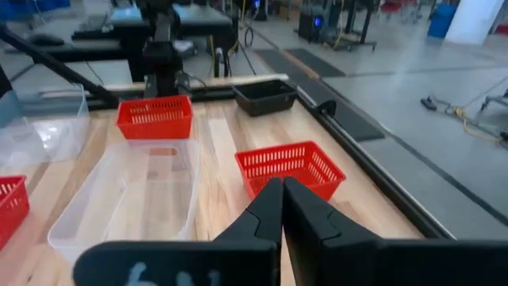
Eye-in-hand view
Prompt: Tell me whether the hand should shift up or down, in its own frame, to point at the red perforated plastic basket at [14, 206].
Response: down

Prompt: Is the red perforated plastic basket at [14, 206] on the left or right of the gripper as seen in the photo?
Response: left

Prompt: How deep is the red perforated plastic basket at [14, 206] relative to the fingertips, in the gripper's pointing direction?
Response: around 20.4 centimeters

